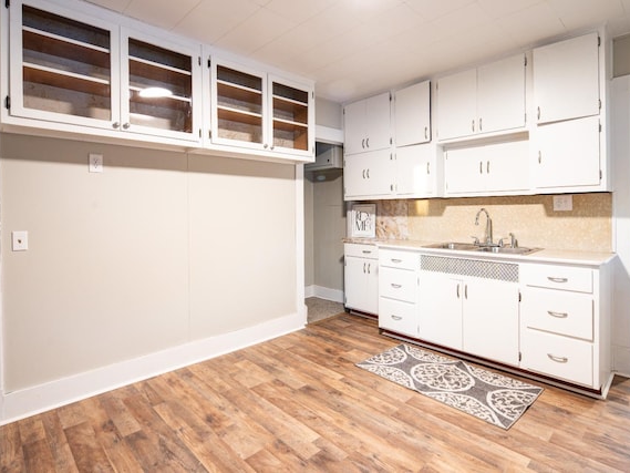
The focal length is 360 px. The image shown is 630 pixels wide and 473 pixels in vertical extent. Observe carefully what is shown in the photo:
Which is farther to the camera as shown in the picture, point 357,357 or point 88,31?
point 357,357

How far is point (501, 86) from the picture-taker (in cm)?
311

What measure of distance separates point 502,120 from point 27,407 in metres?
4.11

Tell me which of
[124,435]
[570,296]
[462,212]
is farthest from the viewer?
[462,212]

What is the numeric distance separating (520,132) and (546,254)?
105cm

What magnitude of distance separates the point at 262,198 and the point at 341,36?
5.24 ft

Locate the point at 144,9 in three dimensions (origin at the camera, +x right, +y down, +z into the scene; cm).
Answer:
(-113, -150, 235)

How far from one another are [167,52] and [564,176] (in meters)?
3.16

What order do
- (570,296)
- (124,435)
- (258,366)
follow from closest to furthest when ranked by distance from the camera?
1. (124,435)
2. (570,296)
3. (258,366)

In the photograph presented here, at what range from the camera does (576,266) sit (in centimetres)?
247

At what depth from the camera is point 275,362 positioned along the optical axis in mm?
3036

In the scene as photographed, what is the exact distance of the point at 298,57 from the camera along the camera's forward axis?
3.13 meters

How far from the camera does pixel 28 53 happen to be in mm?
2150

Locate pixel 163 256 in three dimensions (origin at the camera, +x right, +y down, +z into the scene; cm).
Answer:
(-123, 16, 288)

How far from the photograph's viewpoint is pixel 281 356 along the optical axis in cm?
318

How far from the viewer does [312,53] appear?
3071 millimetres

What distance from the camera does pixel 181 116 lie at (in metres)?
2.79

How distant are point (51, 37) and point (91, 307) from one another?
1764 millimetres

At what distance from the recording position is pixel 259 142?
322 cm

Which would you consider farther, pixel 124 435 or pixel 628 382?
pixel 628 382

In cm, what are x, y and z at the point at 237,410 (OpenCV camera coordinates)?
(-50, 113, 231)

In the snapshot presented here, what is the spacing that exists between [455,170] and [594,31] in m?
1.40

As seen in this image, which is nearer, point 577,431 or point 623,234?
point 577,431
